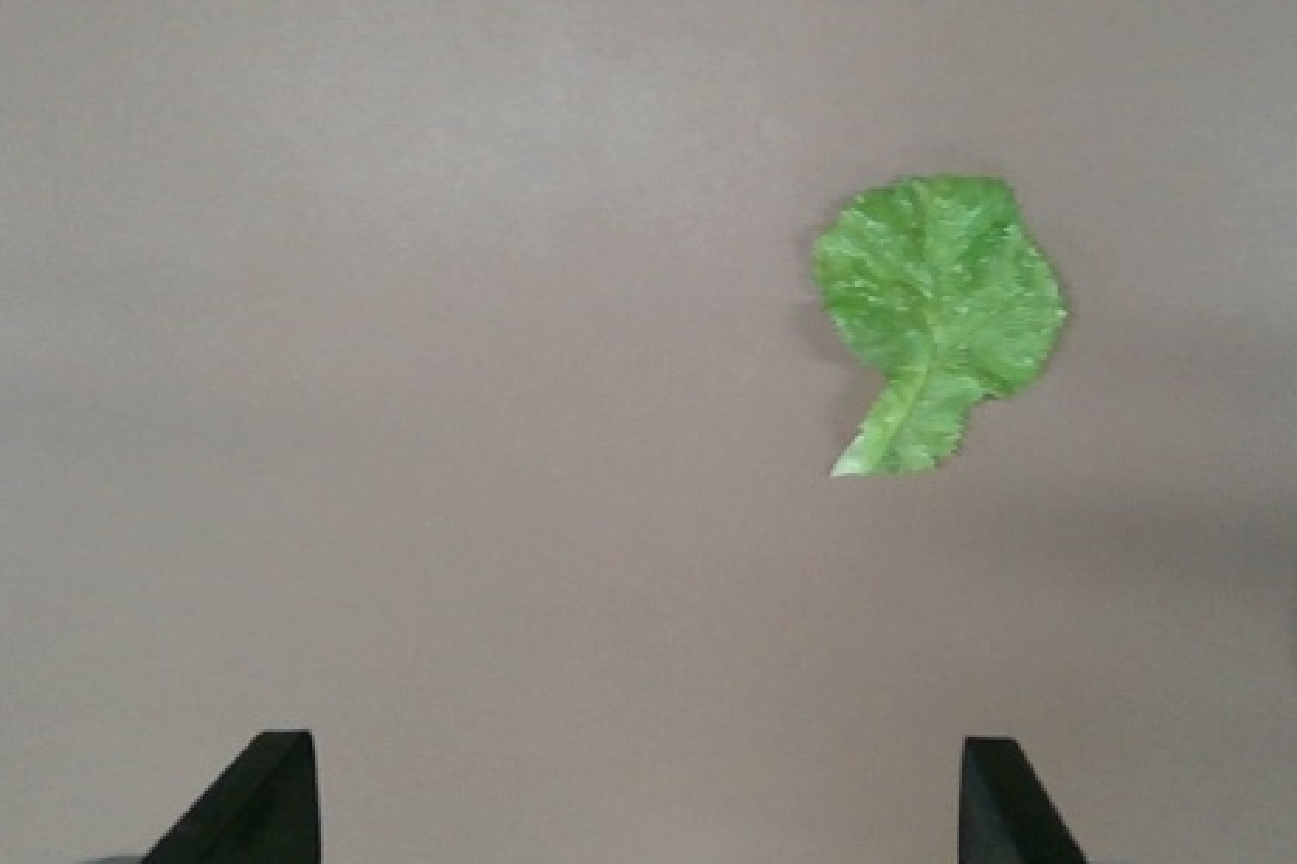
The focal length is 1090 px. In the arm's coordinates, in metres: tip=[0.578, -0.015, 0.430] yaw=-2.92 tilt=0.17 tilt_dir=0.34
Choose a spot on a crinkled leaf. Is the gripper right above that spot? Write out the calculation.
Crinkled leaf: at (938, 288)
Going straight down, the gripper lands at: (824, 412)
Error right in the image ≈ 0.060 m
Error up in the image ≈ 0.065 m
Image right, in the arm's axes = (cos(yaw), sin(yaw)) = (cos(-2.92), sin(-2.92)) = (-0.976, -0.220)
Image up, in the arm's axes = (-sin(yaw), cos(yaw)) = (0.220, -0.976)
Move = error right * image right + error up * image up = 0.060 * (-0.976, -0.220) + 0.065 * (0.220, -0.976) = (-0.044, -0.077) m
Goal = tip + move = (0.578, -0.015) + (-0.044, -0.077) = (0.534, -0.092) m
Length of the move = sqrt((-0.044)^2 + (-0.077)^2) = 0.089 m
Lined up (within 0.02 m)? 0.089 >= 0.02, so no
